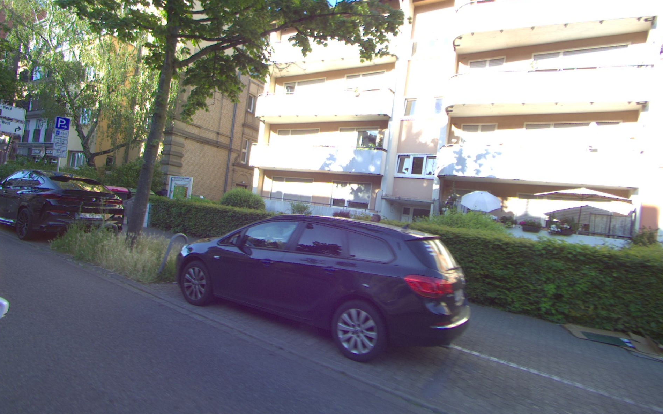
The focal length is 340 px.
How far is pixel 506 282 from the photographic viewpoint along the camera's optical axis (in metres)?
7.17

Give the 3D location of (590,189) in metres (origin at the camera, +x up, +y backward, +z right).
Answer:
(0.62, -12.68, 9.52)

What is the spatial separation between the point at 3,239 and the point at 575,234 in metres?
17.2

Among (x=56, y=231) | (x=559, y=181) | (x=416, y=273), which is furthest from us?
(x=559, y=181)

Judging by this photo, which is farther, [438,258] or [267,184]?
[267,184]

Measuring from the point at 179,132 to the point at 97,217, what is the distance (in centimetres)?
1429

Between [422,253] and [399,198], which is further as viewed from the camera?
[399,198]

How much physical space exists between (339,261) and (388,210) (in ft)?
42.3

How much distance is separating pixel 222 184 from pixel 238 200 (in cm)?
987

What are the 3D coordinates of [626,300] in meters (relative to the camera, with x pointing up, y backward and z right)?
(-1.62, -6.12, 5.28)

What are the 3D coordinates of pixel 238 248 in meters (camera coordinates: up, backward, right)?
(-0.55, -4.71, -1.27)

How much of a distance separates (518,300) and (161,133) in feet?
27.5

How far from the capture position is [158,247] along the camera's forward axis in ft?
25.6

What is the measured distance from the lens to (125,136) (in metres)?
19.6

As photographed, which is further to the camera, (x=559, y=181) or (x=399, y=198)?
(x=399, y=198)

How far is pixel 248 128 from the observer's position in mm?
26108

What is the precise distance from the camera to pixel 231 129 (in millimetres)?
25210

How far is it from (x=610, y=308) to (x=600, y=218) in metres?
6.81

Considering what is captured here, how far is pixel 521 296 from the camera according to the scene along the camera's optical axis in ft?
23.0

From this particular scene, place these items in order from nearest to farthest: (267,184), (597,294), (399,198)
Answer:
1. (597,294)
2. (399,198)
3. (267,184)

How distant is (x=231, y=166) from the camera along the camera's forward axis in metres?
25.3

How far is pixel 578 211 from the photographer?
42.4 ft

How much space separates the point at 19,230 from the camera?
9.34 meters
